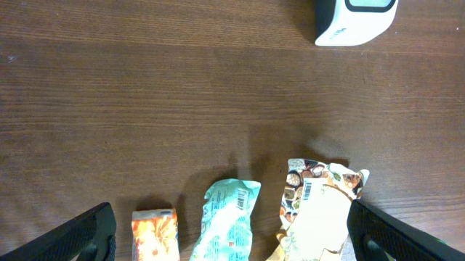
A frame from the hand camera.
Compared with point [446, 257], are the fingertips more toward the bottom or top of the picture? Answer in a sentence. The fingertips are closer to the top edge than point [446, 257].
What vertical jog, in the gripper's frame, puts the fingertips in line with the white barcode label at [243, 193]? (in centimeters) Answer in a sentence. The TCP, moving up or down in the tool frame to center on the white barcode label at [243, 193], needs to go 12.4 centimeters down.
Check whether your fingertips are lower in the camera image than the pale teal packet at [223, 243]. No.
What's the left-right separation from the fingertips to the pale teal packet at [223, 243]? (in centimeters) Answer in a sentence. Laterally, the pale teal packet at [223, 243] lies away from the gripper tips by 1.2 centimeters to the left.
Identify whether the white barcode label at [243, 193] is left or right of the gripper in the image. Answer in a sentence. To bring the tool in line with the white barcode label at [243, 193], nudge it right.
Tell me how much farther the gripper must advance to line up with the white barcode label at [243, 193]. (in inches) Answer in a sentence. Moving straight along its axis, the tool tip reaches the level of the white barcode label at [243, 193] after 6.1 inches.
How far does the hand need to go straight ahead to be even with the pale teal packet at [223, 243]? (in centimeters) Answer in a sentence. The forward offset of the pale teal packet at [223, 243] from the gripper's fingertips along the approach axis is 12.6 centimeters.
